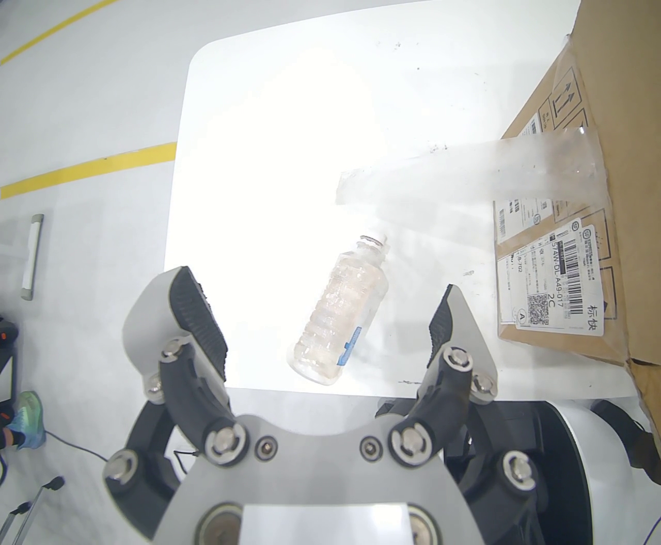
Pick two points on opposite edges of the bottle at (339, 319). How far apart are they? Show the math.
Physical size ≈ 18.0 cm
Edges: (310, 379), (382, 234)
Size in pixels = √((382 − 310)² + (379 − 234)²) = 162 px
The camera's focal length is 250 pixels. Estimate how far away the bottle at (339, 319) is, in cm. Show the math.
Depth = focal length × physical size / size in pixels = 250 × 18.0 / 162 = 27.8 cm
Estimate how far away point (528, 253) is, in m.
0.229
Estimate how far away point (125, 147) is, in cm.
121.1
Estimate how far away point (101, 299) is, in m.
1.108
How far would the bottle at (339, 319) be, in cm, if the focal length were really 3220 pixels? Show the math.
Depth = focal length × physical size / size in pixels = 3220 × 18.0 / 162 = 357.8 cm
